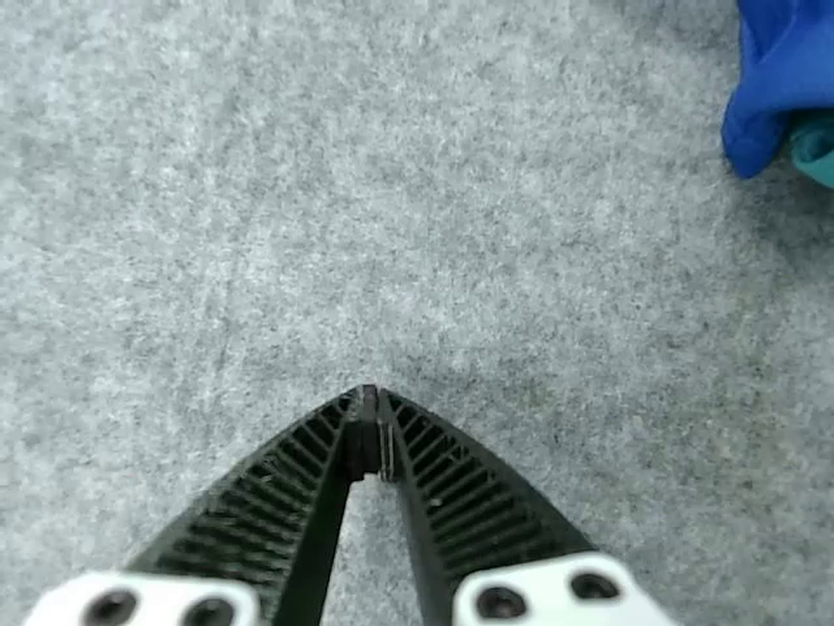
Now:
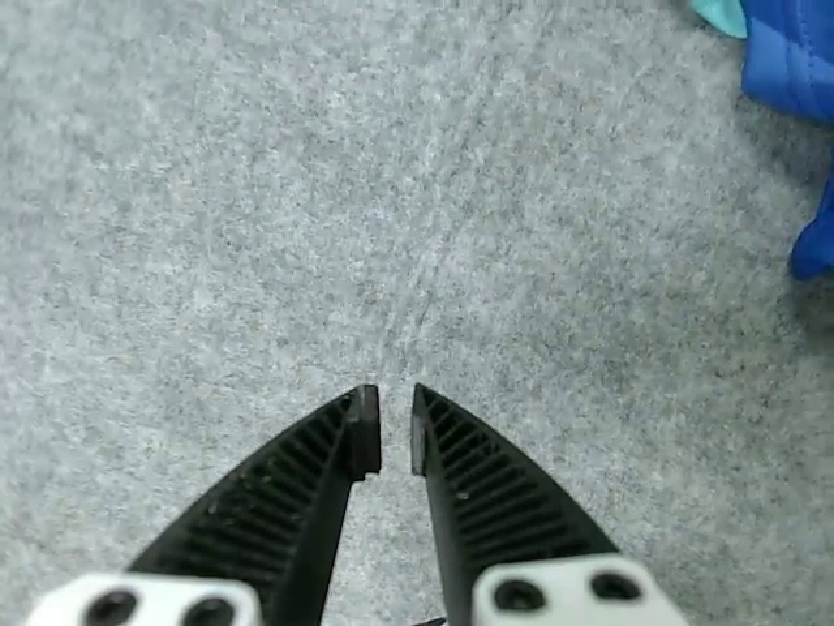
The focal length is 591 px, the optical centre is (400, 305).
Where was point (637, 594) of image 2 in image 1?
on the gripper
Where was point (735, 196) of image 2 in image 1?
[619, 87]
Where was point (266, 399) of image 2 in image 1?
[22, 537]
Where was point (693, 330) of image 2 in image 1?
[617, 287]
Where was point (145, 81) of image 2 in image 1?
out of view
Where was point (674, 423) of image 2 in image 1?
[629, 434]
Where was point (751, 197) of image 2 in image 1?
[640, 82]
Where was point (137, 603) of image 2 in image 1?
on the gripper
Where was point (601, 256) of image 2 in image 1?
[456, 212]
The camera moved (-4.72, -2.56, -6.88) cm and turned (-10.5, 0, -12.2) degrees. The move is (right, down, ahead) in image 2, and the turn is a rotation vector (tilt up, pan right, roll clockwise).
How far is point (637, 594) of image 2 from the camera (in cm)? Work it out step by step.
In image 1: it moves with the camera, so can't triangulate
Depth ≈ 7.4 cm
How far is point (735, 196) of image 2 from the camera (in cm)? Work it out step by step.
In image 1: (619, 87)
Lens distortion: small
With the camera's turn undone = (619, 87) rotated by (10.5, 0, 12.2) degrees = (694, 12)
Parallax in y = 12 - 196 = -184 px
Pixels from centre = 12 - 305 = -293 px
Depth = (focal length × move down - pixels from centre × move ahead) / parallax = (591 × (-2.56) - (-293) × (-6.88)) / (-184) = (-1512.96 - 2015.84) / (-184) = -3528.8 / (-184) = 19.2 cm
